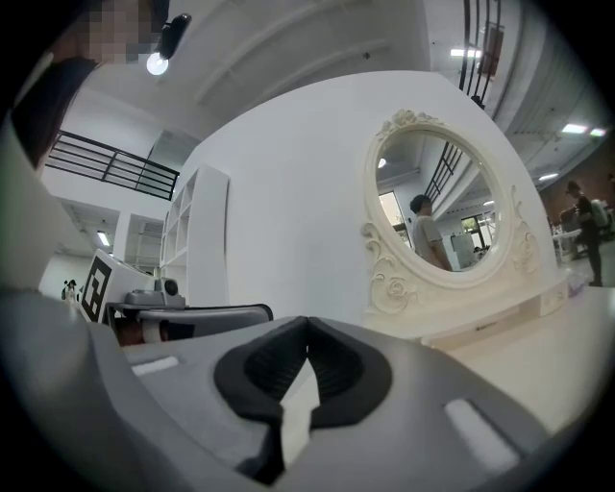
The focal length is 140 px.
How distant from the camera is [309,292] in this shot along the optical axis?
590 millimetres

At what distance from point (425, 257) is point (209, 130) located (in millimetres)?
5668

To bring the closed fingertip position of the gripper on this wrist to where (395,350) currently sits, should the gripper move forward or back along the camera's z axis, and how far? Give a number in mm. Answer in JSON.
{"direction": "back", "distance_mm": 55}

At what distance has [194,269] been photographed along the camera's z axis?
27.59 inches

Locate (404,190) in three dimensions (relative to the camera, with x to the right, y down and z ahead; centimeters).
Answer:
(38.0, -21.8, 49.6)

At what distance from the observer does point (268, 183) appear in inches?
32.24

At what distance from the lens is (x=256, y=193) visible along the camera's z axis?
0.857m

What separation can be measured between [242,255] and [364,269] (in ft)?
2.232

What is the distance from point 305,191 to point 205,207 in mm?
693

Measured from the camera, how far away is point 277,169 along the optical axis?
2.637 ft

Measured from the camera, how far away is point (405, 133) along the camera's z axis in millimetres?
459

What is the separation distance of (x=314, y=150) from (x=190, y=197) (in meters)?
1.052

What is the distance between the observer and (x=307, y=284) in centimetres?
60.0

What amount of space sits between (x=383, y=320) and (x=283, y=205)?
2.184 feet

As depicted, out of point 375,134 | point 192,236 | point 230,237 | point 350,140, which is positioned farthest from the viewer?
point 230,237

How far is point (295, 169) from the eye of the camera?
732mm

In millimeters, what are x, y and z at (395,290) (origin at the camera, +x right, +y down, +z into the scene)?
(264, 136, 391)

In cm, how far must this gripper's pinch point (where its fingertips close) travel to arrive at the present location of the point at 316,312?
50.6

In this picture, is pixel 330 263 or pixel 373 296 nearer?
pixel 373 296

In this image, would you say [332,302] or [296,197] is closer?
[332,302]

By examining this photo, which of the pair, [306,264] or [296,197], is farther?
[296,197]

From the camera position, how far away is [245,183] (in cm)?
94.2

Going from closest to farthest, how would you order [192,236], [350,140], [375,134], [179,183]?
[375,134], [350,140], [192,236], [179,183]

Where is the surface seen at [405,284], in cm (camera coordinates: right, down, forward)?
(30.2, 12.1, 39.3)

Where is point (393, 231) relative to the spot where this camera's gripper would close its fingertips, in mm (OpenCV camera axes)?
(281, -100, 320)

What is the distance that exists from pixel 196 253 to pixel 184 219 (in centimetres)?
43.0

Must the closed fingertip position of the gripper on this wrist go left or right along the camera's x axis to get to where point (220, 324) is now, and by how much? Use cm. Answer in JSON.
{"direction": "left", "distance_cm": 5.6}
